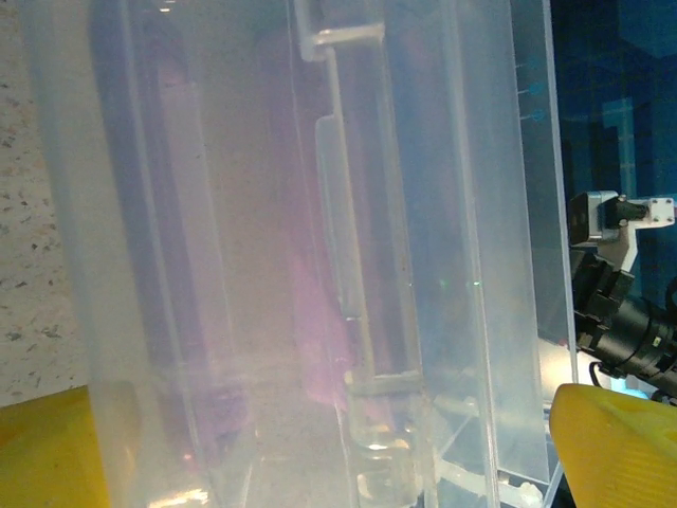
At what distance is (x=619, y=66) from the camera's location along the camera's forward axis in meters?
0.54

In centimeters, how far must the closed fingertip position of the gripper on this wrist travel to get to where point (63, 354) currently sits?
12.0

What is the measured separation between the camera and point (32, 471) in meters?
0.06

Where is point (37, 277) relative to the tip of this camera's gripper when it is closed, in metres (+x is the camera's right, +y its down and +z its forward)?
(-0.110, -0.025, 0.053)

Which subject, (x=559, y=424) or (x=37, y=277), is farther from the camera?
(x=37, y=277)

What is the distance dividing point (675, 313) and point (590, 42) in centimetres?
41.5

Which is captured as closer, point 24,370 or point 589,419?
point 589,419

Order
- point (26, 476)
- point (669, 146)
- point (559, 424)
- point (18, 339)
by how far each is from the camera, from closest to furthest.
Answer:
point (26, 476), point (559, 424), point (18, 339), point (669, 146)

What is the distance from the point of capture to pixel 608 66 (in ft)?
1.78

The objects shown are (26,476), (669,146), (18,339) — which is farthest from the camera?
(669,146)

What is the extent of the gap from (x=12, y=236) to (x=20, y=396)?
5.5 centimetres

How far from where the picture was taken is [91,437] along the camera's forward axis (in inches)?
3.04

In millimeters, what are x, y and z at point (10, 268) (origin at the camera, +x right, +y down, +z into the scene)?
(-113, 5, 140)

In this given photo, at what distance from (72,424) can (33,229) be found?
0.10 meters

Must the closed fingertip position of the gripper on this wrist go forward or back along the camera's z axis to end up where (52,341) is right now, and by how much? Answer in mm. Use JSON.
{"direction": "forward", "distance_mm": 56}

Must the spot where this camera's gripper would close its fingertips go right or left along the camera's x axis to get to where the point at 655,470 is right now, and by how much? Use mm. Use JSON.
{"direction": "right", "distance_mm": 48}

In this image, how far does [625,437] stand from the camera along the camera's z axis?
7.0 centimetres

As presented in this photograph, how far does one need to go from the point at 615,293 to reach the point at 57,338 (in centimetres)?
32.2

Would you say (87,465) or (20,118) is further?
(20,118)

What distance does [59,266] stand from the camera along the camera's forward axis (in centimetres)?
15.3

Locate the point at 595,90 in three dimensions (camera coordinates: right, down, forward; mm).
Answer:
(350, -222, 556)

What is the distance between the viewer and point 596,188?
580mm

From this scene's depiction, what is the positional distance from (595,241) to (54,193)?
1.141 ft

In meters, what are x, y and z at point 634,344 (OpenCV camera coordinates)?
(0.216, 0.066, 0.297)

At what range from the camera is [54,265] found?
0.15 metres

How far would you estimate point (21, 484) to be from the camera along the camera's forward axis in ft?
0.20
